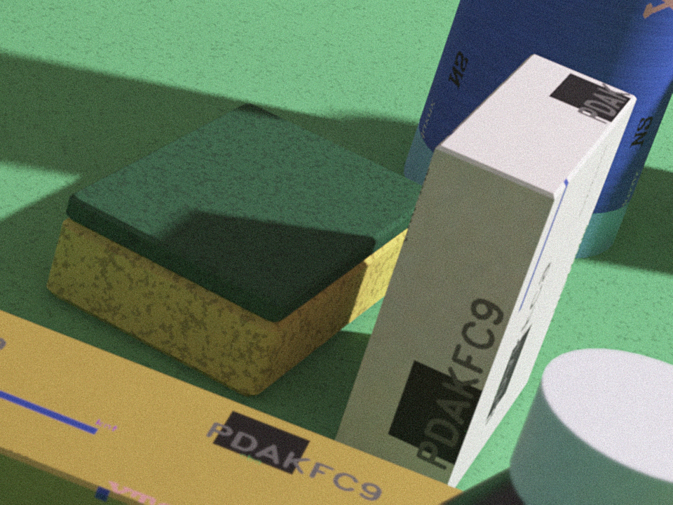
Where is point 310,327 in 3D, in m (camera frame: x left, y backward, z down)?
(0.006, -0.514, 0.018)

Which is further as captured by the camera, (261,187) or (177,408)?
(261,187)

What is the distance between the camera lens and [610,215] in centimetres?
62.0

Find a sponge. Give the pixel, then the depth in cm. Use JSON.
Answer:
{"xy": [235, 245], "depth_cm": 50.6}

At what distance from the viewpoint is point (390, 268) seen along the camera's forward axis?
0.555m

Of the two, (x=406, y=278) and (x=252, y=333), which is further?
(x=252, y=333)

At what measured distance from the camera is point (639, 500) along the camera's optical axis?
25.8 centimetres

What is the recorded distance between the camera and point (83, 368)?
42.0 cm

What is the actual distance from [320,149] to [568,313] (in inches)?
3.26

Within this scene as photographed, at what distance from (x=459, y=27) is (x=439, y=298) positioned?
0.545 ft

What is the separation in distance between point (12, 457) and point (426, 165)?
10.09 inches

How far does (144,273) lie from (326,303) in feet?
0.150

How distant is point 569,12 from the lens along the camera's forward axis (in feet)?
1.908

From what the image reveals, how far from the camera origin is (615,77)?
59.0 cm

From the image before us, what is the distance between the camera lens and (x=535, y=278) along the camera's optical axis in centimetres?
46.9

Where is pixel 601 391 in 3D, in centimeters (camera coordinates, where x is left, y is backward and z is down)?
(-3.3, -27.2, 1.7)

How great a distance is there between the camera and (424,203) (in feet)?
1.494

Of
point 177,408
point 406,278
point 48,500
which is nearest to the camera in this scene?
point 48,500
